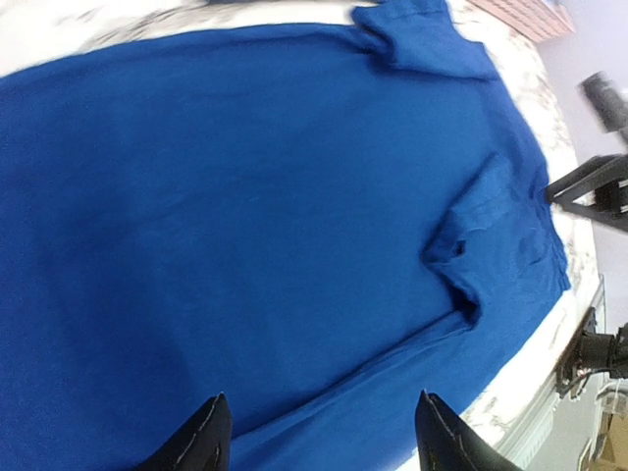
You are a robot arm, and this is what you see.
Can you see whether point (356, 127) or point (116, 159) is farther from the camera? Farther: point (356, 127)
Is point (100, 222) less than 0.07 metres out from the lens? Answer yes or no. No
Given point (142, 284) and point (231, 180), return the one farther from the camera. Point (231, 180) is further away.
